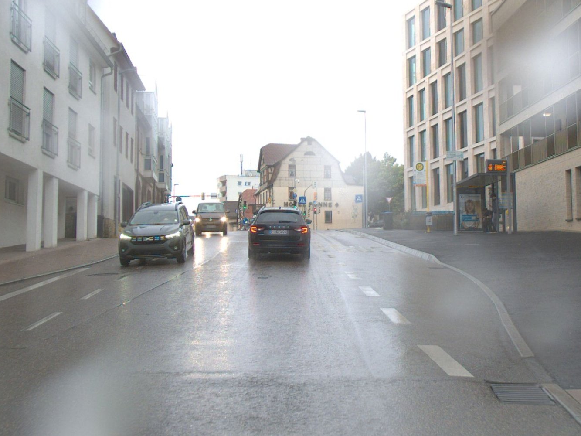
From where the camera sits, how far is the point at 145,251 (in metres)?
19.7

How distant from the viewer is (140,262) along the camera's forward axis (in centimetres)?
2027

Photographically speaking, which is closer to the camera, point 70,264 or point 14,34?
point 70,264

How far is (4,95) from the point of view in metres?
20.8

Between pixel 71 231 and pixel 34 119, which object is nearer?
pixel 34 119

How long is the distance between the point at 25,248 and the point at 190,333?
18.1m

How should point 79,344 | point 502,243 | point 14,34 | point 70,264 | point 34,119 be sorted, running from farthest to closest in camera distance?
point 502,243
point 34,119
point 14,34
point 70,264
point 79,344

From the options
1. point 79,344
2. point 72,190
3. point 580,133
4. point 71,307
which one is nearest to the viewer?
point 79,344

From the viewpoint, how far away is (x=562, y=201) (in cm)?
3131

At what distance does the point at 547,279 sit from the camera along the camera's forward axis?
1427cm

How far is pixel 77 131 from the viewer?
28915 millimetres

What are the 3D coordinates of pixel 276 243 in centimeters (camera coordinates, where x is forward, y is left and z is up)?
(1909, 39, -65)

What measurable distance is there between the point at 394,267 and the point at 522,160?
2132 cm

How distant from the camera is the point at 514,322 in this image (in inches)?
379

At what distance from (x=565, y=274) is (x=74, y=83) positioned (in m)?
20.9

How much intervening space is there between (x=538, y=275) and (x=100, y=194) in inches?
886

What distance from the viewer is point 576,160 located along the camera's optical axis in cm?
2968

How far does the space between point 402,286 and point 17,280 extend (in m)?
8.65

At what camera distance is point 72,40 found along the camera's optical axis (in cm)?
2816

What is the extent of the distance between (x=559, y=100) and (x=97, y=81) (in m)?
21.1

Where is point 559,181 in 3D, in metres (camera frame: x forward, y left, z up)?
(31.64, -12.31, 1.58)

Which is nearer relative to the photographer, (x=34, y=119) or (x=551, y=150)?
(x=34, y=119)

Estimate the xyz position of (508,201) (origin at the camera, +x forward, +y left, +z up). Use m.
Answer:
(32.04, -10.05, 0.72)
